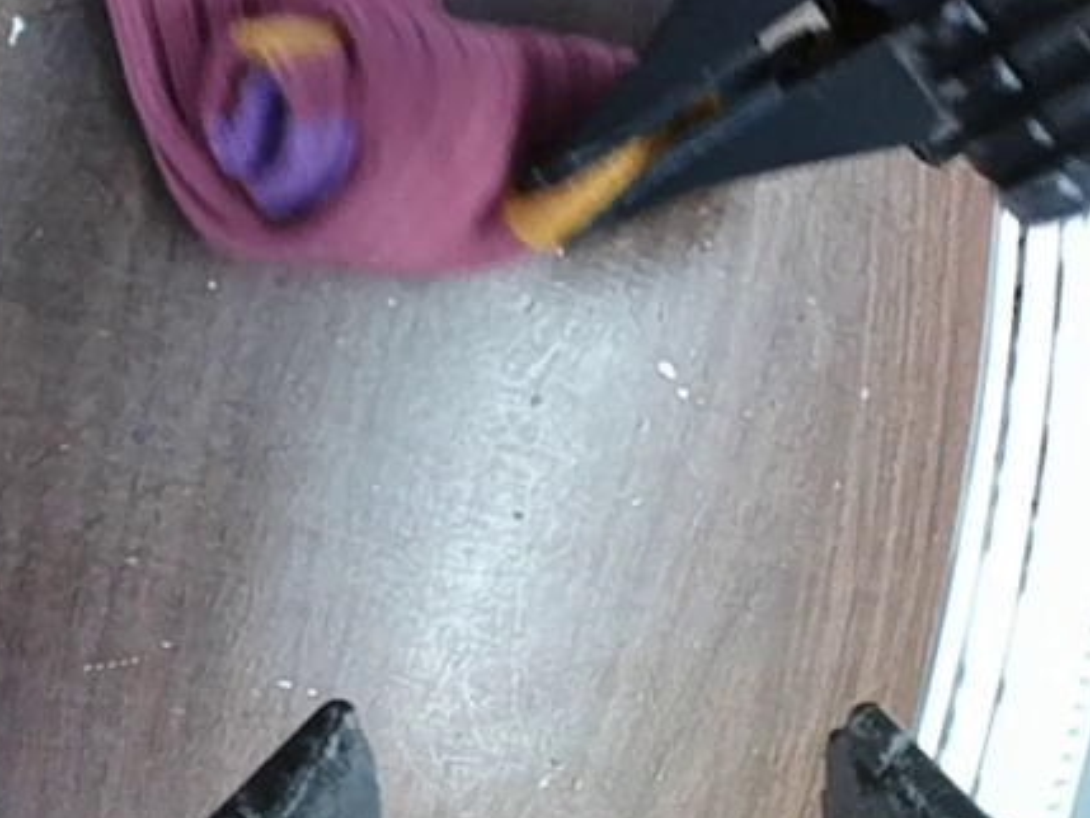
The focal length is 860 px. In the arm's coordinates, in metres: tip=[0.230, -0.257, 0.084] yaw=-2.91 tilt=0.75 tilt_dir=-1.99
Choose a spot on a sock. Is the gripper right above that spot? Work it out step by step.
Sock: at (331, 123)
Where the gripper would land: (407, 619)
Error right in the picture ≈ -0.027 m
Error up in the picture ≈ 0.086 m
Picture right, in the arm's axes = (cos(yaw), sin(yaw)) = (cos(-2.91), sin(-2.91)) = (-0.973, -0.230)
Picture up, in the arm's axes = (-sin(yaw), cos(yaw)) = (0.230, -0.973)
Move = error right × picture right + error up × picture up = -0.027 × (-0.973, -0.230) + 0.086 × (0.230, -0.973) = (0.046, -0.077) m
New position = tip + move = (0.230, -0.257) + (0.046, -0.077) = (0.276, -0.334) m
Length of the move = √(0.046² + (-0.077)²) = 0.090 m
Lined up (within 0.02 m)? 0.090 ≥ 0.02, so no
